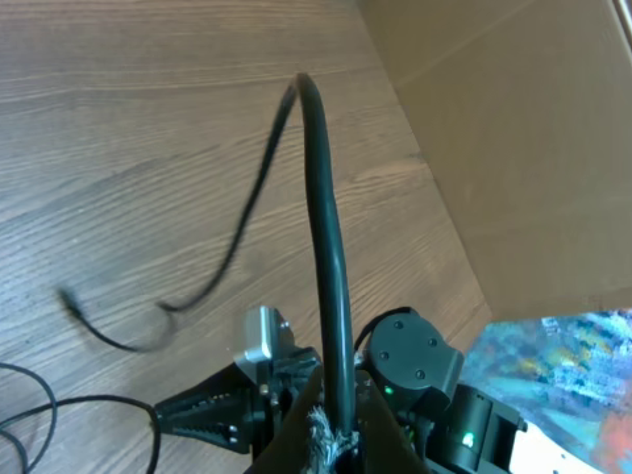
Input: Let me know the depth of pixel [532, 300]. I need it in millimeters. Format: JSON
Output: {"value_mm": 916}
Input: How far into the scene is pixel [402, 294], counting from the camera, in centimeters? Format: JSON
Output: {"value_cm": 80.3}
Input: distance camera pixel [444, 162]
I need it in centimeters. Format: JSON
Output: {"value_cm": 94.4}
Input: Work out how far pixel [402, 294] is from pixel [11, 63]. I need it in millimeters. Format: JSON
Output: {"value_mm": 659}
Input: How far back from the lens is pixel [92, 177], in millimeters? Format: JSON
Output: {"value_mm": 514}
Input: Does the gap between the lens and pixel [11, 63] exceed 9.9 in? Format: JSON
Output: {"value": true}
